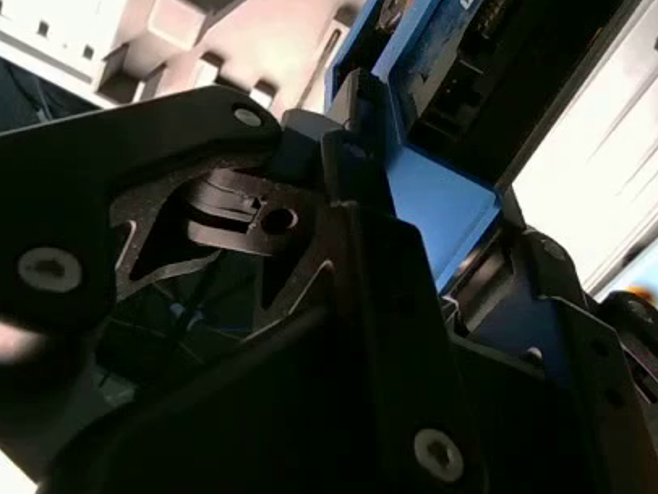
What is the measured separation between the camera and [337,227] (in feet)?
0.316

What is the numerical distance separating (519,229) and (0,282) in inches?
3.76

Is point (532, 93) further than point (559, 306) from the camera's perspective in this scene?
Yes

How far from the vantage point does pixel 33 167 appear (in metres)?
0.081

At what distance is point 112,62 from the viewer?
19.70 inches

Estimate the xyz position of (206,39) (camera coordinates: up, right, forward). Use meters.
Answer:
(0.162, -0.095, 0.497)

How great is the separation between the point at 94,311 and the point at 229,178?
0.141 ft

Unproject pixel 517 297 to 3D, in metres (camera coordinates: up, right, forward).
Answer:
(-0.009, 0.034, 0.115)

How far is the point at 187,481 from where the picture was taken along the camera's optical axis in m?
0.062

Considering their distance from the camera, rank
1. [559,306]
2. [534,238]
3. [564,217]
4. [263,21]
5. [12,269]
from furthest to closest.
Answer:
[564,217] > [263,21] > [534,238] > [559,306] > [12,269]

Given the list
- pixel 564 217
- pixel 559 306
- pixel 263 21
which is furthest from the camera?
pixel 564 217

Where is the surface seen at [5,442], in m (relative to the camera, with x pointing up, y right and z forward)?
(-0.019, -0.031, 0.065)

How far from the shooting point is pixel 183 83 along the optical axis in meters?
0.521

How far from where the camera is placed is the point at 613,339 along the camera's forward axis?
9.9 centimetres

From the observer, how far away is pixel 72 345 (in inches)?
2.71

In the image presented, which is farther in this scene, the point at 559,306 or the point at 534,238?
the point at 534,238

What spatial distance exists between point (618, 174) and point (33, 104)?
1.373 metres

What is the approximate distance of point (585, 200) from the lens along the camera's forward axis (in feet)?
1.738

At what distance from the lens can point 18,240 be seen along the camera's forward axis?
7.2 centimetres

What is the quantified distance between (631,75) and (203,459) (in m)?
0.491

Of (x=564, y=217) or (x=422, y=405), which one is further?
(x=564, y=217)

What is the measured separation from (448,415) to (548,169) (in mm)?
485

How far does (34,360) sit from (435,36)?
0.370ft
